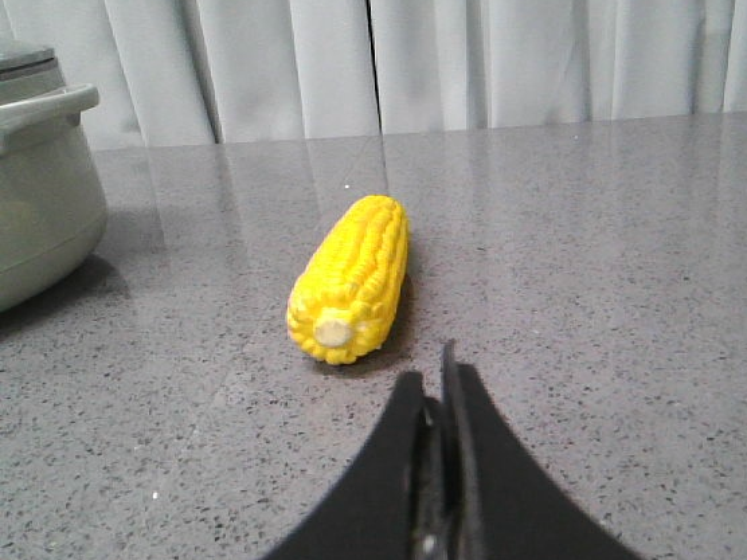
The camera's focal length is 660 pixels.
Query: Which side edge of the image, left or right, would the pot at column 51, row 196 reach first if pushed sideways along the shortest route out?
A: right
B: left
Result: B
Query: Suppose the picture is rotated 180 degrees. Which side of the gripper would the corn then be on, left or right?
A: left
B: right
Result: B
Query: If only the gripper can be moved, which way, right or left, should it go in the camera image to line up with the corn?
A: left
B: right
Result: A
